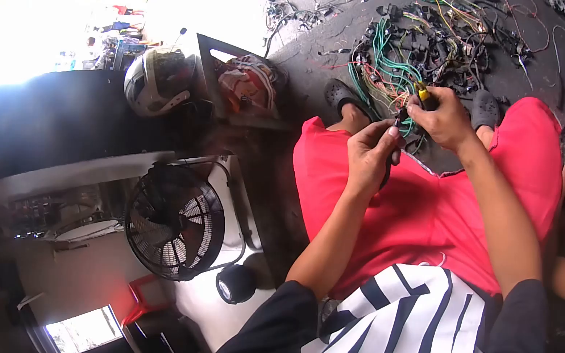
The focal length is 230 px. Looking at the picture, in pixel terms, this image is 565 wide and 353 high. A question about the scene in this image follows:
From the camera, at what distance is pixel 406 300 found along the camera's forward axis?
0.762ft

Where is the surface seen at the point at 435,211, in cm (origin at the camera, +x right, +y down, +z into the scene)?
(24.5, 5.3, 29.5)

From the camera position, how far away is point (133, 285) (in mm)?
2117

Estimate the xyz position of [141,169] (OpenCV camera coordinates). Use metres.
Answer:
(-0.718, -0.046, 0.979)

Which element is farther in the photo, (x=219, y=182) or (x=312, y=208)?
(x=219, y=182)

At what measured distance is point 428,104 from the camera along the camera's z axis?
0.237 meters

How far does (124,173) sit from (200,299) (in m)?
1.337

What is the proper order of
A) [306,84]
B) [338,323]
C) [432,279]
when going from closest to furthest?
1. [432,279]
2. [338,323]
3. [306,84]

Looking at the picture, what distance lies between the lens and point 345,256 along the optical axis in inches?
13.32

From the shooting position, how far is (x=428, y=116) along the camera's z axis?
0.227 metres

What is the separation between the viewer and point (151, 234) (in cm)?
85.7

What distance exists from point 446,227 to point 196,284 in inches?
77.64

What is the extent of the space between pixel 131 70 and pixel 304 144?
0.667 metres

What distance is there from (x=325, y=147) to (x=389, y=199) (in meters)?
0.161

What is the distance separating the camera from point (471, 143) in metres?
0.198

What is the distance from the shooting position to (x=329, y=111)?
89.4 cm

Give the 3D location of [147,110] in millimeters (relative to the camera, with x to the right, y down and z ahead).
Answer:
(-500, -254, 702)

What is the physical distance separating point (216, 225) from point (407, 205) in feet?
3.426

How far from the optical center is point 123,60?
3115 millimetres

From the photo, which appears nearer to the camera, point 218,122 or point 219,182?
point 218,122

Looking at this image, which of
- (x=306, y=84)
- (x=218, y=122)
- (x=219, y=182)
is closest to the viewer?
(x=218, y=122)

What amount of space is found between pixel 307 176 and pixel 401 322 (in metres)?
0.304
